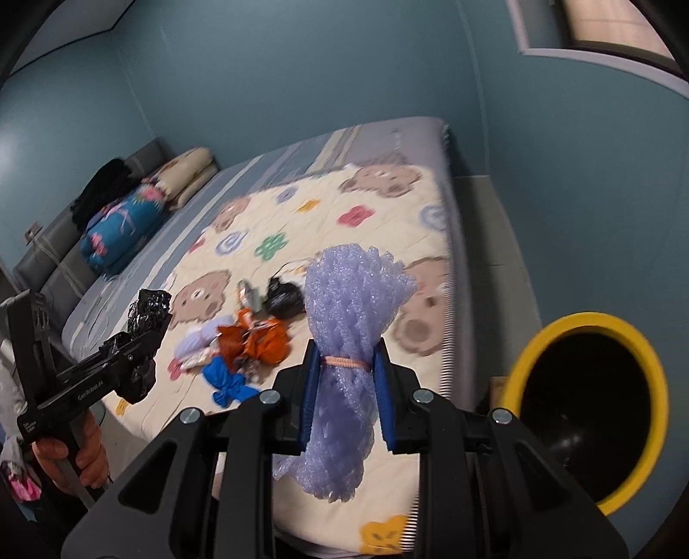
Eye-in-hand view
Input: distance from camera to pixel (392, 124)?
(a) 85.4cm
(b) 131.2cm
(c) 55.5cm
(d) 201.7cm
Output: (b)
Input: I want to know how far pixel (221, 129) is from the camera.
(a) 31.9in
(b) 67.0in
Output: (b)
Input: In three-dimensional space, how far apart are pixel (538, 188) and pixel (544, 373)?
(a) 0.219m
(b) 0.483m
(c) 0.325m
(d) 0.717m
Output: (d)
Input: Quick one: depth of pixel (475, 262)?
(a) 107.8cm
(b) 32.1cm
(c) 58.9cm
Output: (a)
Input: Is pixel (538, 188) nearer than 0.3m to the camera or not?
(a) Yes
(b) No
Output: (b)
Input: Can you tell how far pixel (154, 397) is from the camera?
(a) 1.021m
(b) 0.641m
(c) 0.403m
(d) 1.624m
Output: (c)
